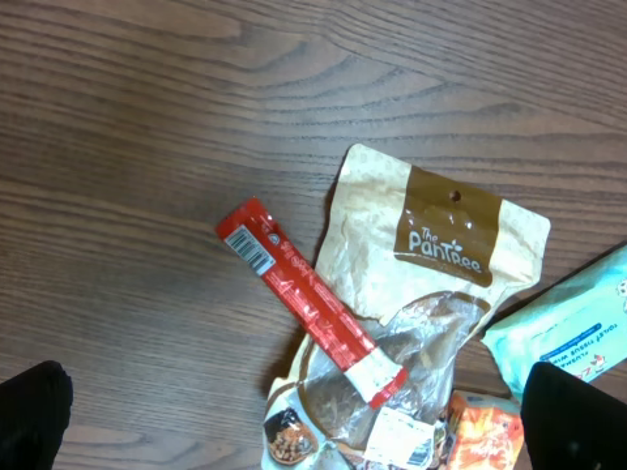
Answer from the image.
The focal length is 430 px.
Increasing the gripper's distance from the snack pouch near (433, 248) requires a lateral move to the left.
Direction to move the gripper sideways, toward the teal pack near (600, 315): right.
